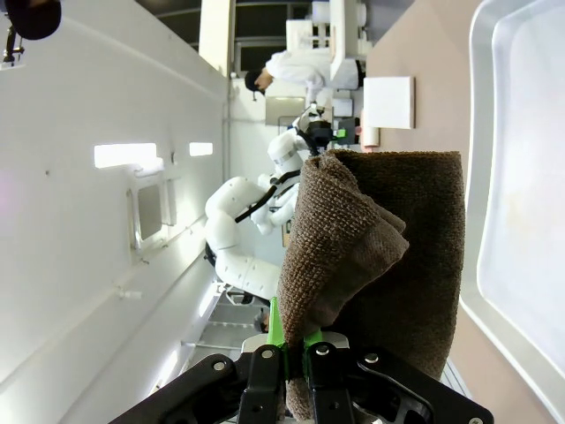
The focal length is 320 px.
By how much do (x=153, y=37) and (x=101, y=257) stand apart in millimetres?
2270

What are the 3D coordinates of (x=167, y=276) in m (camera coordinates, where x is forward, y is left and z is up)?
(3.470, 1.310, -0.657)

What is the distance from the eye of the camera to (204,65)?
4.541m

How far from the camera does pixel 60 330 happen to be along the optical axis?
1635 mm

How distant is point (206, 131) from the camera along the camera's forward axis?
4797 millimetres

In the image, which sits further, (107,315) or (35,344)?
(107,315)

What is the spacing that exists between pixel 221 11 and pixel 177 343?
540.6cm

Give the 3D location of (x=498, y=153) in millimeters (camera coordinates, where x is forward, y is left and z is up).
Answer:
(306, -247, 75)

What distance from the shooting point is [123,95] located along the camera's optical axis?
7.915ft

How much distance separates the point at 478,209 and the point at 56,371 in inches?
89.42

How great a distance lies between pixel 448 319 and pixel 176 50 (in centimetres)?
417.2

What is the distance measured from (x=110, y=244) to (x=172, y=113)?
1886 mm

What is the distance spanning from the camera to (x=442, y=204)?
0.377 feet

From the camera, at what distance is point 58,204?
1.705m

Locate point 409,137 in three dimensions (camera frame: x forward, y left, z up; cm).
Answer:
(62.8, -26.6, 17.2)

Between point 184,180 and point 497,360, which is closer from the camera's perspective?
point 497,360

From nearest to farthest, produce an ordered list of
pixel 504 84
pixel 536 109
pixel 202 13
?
pixel 536 109
pixel 504 84
pixel 202 13

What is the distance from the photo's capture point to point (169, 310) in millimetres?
3474

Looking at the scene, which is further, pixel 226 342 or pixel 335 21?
pixel 226 342

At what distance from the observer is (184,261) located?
13.118 ft

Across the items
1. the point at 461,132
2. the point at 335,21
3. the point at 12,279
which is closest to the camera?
the point at 461,132

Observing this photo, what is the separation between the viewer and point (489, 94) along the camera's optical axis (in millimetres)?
300

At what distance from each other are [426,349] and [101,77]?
2673mm
